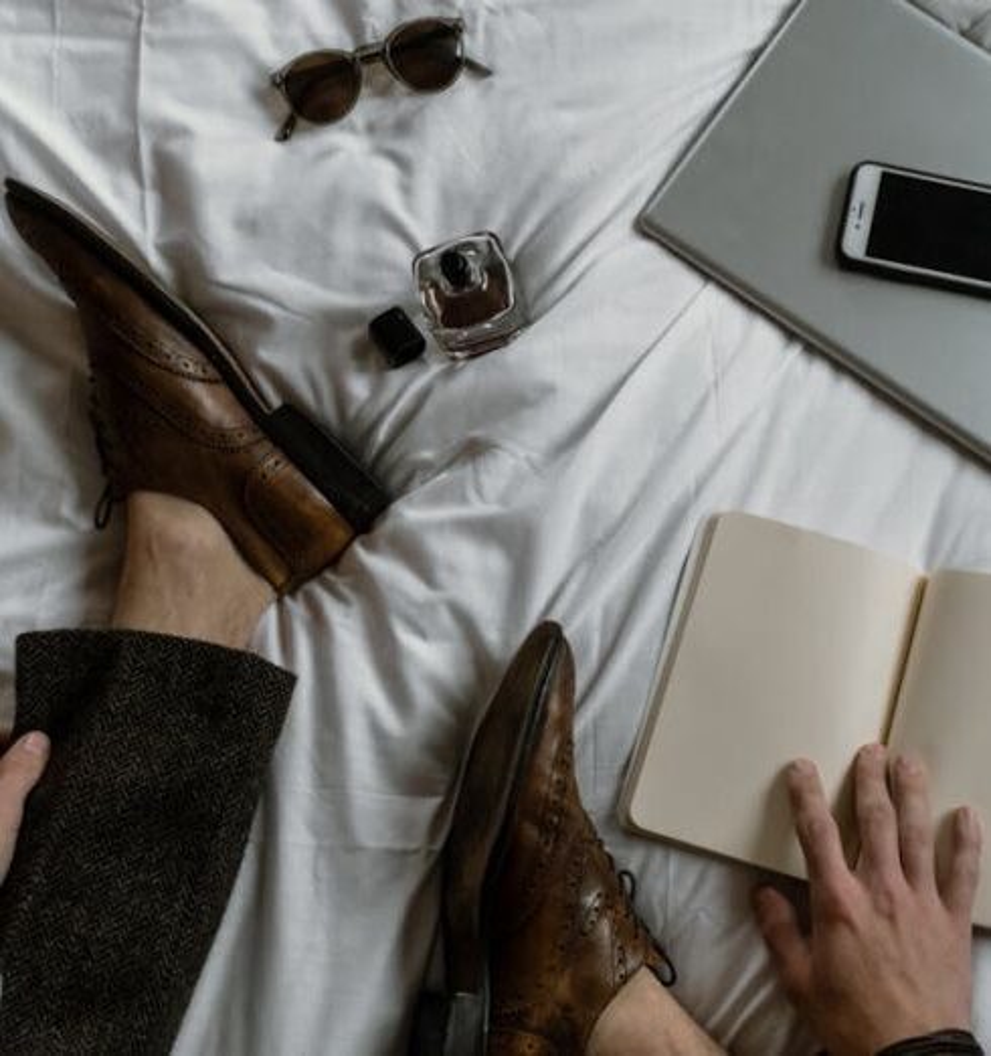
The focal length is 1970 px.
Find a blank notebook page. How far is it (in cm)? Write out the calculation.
Pixel: (771, 684)
Edge pixels: (690, 842), (840, 543)
Size in the image = sqrt((840 - 690)**2 + (842 - 543)**2) = 335 px
True size ~ 22.0 cm
Distance = focal length * true size / size in the image = 1970 * 22.0 / 335 = 129.4 cm
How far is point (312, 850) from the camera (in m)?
1.290
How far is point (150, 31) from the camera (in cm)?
138.3
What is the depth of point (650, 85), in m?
1.358
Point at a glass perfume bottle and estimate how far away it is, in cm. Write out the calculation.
Pixel: (470, 294)
Edge pixels: (452, 241), (488, 350)
Size in the image = sqrt((488 - 452)**2 + (350 - 241)**2) = 115 px
True size ~ 7.8 cm
Distance = focal length * true size / size in the image = 1970 * 7.8 / 115 = 133.6 cm
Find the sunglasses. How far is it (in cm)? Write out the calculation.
Pixel: (399, 55)
Edge pixels: (286, 98), (464, 41)
Size in the image = sqrt((464 - 286)**2 + (98 - 41)**2) = 187 px
True size ~ 12.9 cm
Distance = focal length * true size / size in the image = 1970 * 12.9 / 187 = 135.9 cm
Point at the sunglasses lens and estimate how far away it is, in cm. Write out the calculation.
Pixel: (322, 85)
Edge pixels: (290, 102), (358, 69)
Size in the image = sqrt((358 - 290)**2 + (102 - 69)**2) = 76 px
True size ~ 5.3 cm
Distance = focal length * true size / size in the image = 1970 * 5.3 / 76 = 137.4 cm
